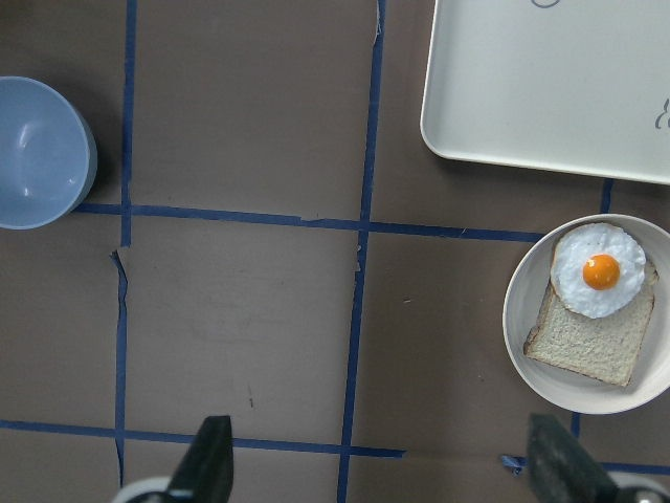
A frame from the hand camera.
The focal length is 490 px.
How far forward until the jaws are level with the plate at pixel x=568, y=390? Roughly is fine. Spell it out.
thirteen inches
Looking at the gripper, is the bread at pixel x=599, y=348 off to its left or its right?
right
Tell me the distance between the camera and the bread at pixel x=599, y=348. Roughly is fine. Spell it out.
nineteen inches
Should the hand be moved left or right to match up with the plate at pixel x=568, y=390?
right
